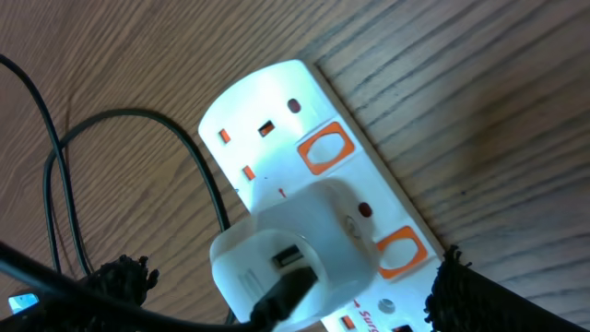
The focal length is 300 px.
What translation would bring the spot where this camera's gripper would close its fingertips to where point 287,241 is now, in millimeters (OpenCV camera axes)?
(-2, -8, 11)

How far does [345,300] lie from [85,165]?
23.9 cm

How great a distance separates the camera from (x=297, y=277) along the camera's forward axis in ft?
0.333

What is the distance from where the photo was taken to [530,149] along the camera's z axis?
0.119 metres

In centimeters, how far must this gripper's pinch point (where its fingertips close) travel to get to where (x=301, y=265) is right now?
1.1

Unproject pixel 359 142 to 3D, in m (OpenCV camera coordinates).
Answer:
(0.029, -0.010, 0.130)

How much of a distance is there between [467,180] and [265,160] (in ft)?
0.299

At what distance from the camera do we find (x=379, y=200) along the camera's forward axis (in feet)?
0.416

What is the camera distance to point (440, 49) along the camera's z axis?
0.412 ft

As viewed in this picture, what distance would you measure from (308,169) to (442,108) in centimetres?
6.4

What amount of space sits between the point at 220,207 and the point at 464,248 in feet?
0.447

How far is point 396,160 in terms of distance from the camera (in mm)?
141

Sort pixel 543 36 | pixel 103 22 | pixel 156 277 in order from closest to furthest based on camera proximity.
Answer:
pixel 543 36 < pixel 103 22 < pixel 156 277

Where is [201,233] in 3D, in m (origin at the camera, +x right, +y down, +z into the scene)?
(-0.063, 0.048, 0.206)

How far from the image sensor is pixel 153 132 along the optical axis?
20.5 centimetres

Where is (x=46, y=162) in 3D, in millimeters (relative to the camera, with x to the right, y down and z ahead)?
(-218, -2, 263)

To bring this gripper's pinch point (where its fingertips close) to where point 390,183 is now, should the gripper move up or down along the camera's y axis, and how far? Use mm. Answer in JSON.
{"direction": "up", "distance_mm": 27}

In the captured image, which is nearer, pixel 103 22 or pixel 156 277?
pixel 103 22

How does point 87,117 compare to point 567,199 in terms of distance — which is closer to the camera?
point 567,199

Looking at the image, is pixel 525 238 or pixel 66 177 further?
pixel 66 177

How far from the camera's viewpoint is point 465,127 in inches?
5.01

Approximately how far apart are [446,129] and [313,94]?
0.060m

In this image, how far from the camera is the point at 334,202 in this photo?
4.37 inches

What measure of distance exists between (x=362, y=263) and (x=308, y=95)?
0.072 metres

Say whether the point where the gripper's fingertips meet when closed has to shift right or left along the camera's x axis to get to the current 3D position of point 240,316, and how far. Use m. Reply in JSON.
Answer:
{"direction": "left", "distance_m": 0.021}

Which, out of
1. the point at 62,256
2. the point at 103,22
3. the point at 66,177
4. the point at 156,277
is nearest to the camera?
the point at 103,22

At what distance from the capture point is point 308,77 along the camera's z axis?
0.130 metres
